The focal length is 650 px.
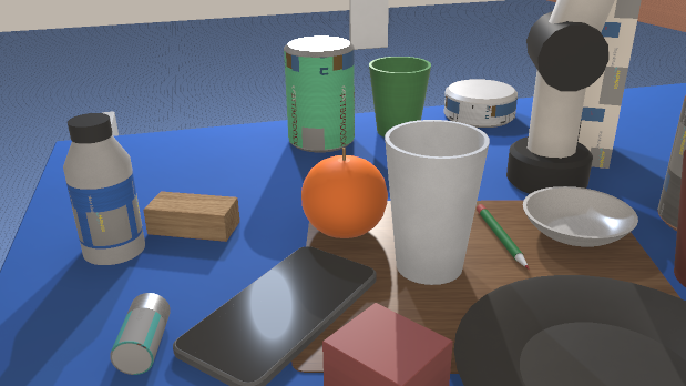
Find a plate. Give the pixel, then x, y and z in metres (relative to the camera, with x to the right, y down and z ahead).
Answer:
[625, 382], at (0.164, 0.110, 0.379)

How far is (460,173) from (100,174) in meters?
0.259

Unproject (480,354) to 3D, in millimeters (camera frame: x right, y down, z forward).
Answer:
(82, 97, 390)

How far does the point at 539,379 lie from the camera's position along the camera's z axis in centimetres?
38.1

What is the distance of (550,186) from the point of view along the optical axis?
0.591 meters

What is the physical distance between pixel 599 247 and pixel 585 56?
159mm

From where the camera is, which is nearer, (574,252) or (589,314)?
(589,314)

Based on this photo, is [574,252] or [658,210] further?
[658,210]

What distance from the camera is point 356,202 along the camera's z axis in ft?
1.636

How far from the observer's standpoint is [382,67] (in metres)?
0.744

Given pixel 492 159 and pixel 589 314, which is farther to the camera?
pixel 492 159

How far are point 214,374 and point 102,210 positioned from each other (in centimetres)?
17.2

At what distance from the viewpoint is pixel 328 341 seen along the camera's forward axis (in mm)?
366

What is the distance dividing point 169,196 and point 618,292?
0.361 metres

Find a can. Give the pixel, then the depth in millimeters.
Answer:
(480,102), 744 millimeters

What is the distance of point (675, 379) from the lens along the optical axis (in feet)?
1.249

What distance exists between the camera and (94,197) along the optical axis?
18.84 inches

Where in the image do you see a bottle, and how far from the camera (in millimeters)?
(102,192), 478 millimeters

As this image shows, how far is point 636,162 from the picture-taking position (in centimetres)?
66.8

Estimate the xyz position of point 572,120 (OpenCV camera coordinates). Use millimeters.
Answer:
(204, -65, 580)
